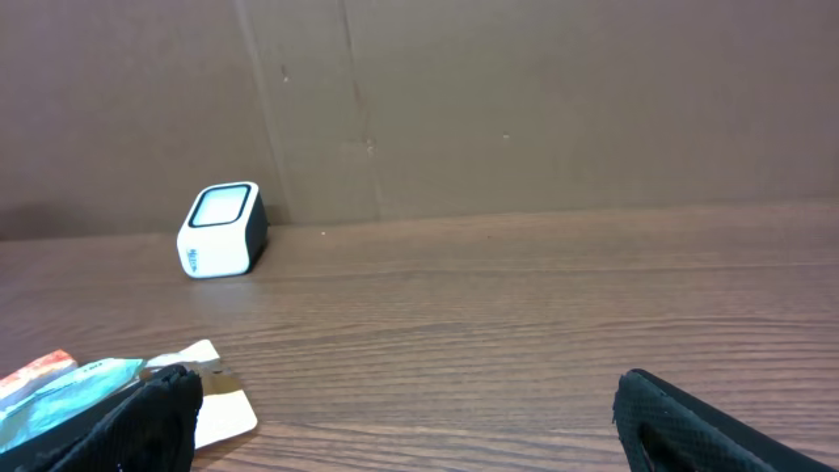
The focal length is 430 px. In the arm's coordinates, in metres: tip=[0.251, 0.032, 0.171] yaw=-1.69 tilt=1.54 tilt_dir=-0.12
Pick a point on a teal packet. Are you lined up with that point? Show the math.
Teal packet: at (74, 392)
Where the gripper would land if lowered straight down: below the image
Offset right in the image ≈ -0.270 m
Offset up in the image ≈ 0.154 m
Image right, in the arm's axes = (cos(yaw), sin(yaw)) = (cos(-1.69), sin(-1.69)) = (-0.119, -0.993)
Image up, in the arm's axes = (-sin(yaw), cos(yaw)) = (0.993, -0.119)
Move = offset right · image right + offset up · image up = -0.270 · (-0.119, -0.993) + 0.154 · (0.993, -0.119) = (0.185, 0.250) m
Goal = tip + move = (0.251, 0.032) + (0.185, 0.250) = (0.436, 0.282) m
Length of the move = √(0.185² + 0.250²) = 0.311 m
Lined up (within 0.02 m)? 0.311 ≥ 0.02, so no
